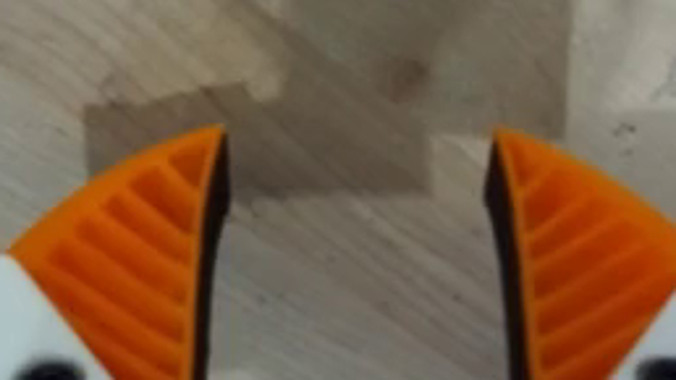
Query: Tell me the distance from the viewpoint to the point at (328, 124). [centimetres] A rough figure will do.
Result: 22 cm.
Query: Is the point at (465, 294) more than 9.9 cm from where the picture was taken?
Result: Yes.
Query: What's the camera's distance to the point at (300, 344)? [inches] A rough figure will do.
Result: 10 in.
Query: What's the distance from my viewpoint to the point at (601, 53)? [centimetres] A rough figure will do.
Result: 21 cm.
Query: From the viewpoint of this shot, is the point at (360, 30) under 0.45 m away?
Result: Yes.
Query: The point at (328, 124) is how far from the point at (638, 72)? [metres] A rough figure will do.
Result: 0.07 m.
